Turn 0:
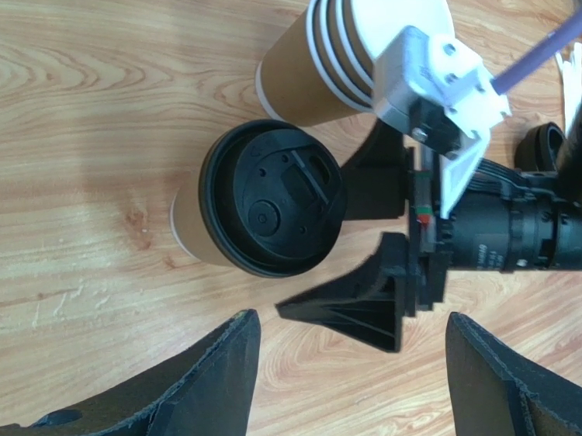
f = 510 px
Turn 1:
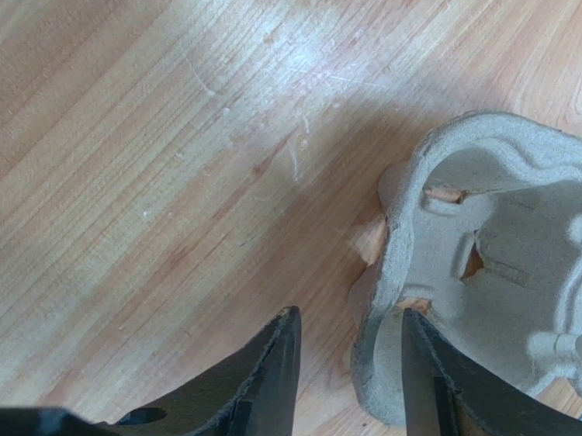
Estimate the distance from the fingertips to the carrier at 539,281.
Roughly 3.0 inches
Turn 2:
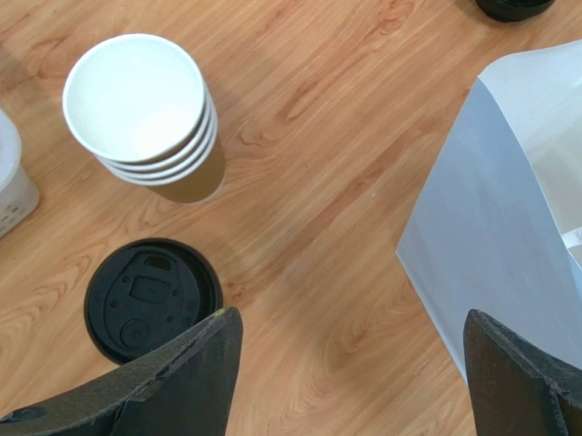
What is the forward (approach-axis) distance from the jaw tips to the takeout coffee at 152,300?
Roughly 4.2 inches
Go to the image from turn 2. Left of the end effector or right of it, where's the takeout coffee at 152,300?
Left
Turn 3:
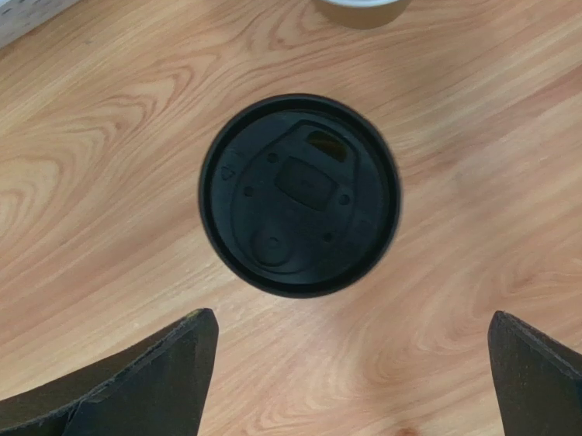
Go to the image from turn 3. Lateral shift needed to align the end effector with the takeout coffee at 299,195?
0.9 inches left
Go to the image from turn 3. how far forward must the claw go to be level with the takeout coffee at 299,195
Roughly 3.0 inches
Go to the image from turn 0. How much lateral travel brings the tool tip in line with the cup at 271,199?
1.7 inches left
